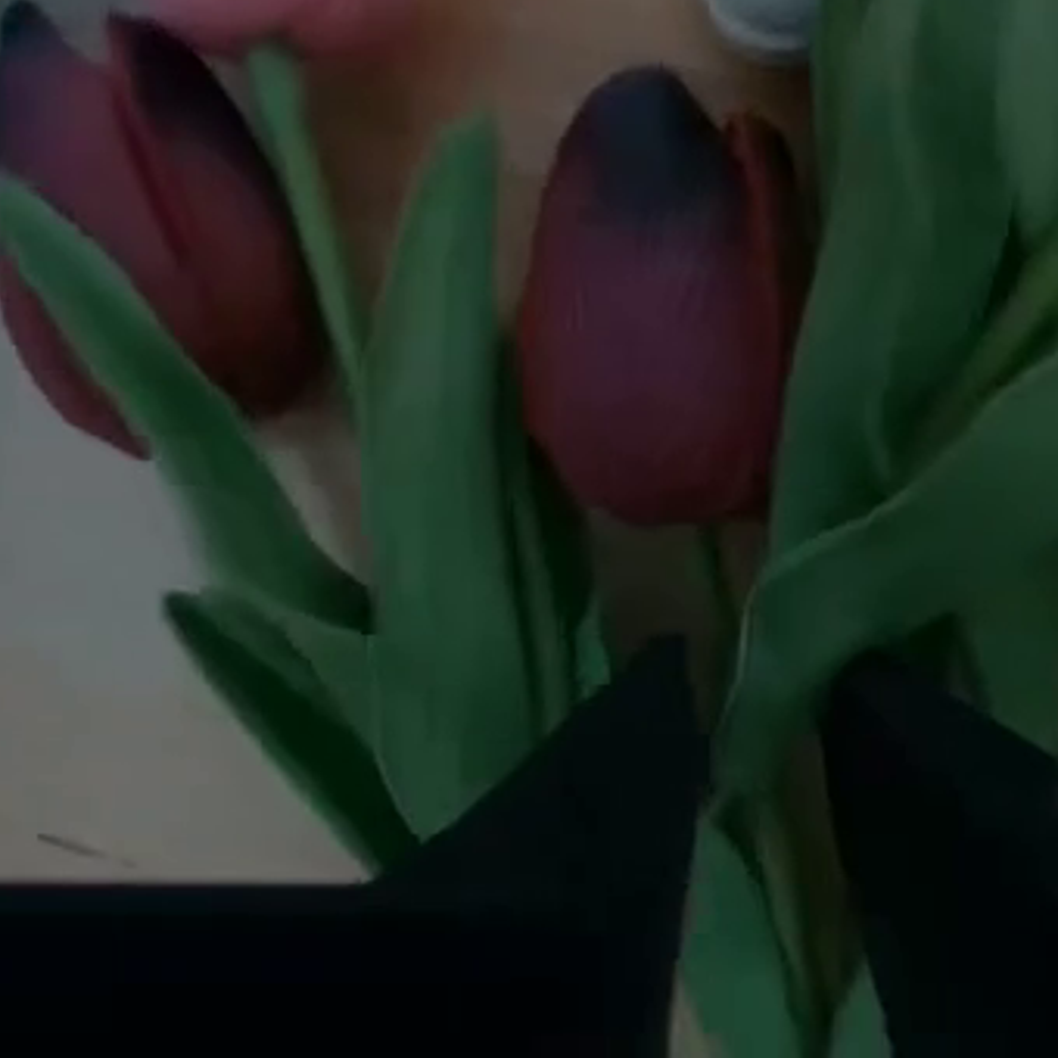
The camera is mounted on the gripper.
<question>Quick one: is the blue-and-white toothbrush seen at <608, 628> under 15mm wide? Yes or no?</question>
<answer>not in the image</answer>
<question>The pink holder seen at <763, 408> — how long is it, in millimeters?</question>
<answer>no pink holder visible</answer>
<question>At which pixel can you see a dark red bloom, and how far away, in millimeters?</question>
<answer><658, 294>, 99mm</answer>
